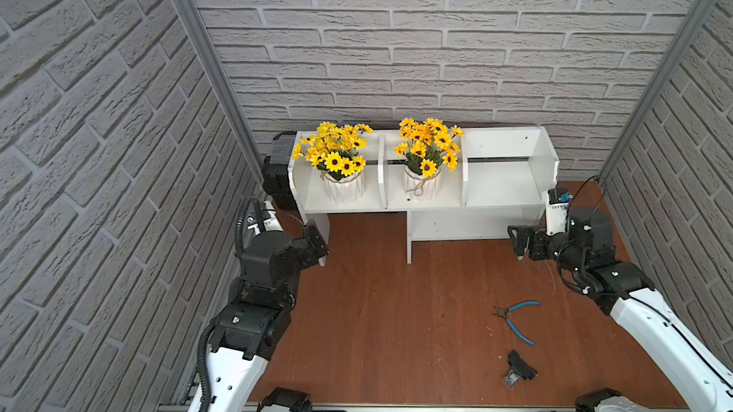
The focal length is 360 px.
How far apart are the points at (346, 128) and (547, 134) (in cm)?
45.8
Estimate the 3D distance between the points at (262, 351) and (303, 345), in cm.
43.2
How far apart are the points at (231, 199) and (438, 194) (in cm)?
65.6
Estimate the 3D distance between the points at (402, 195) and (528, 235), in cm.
30.8
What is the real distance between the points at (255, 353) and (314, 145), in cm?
43.5
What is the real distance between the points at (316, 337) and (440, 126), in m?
0.591
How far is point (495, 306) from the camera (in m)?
0.944
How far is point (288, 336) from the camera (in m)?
0.890
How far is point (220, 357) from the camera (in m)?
0.456
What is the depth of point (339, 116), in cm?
110.9
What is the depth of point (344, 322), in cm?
91.1
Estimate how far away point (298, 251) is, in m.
0.621
